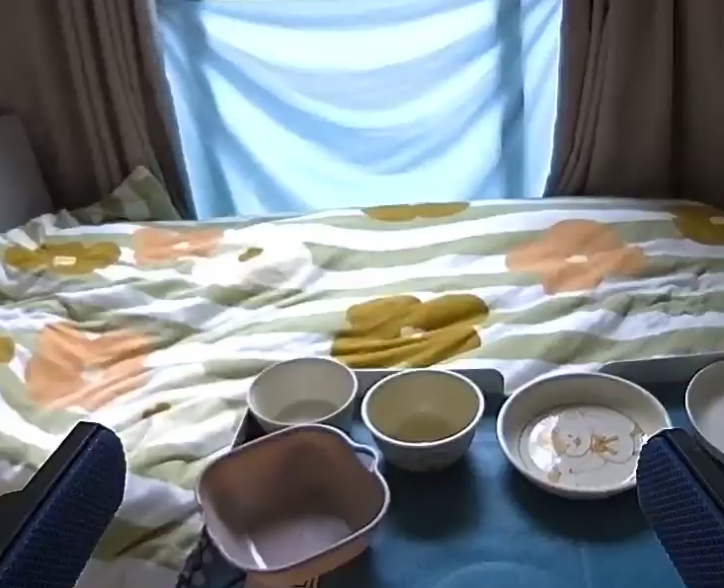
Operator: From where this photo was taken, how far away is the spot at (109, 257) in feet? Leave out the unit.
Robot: 4.4
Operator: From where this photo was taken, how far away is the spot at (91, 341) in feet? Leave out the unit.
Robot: 3.6
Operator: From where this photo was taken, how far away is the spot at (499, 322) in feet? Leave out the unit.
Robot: 3.5
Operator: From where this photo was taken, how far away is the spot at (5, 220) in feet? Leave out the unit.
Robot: 4.8
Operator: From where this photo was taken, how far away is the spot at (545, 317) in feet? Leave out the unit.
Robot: 3.4
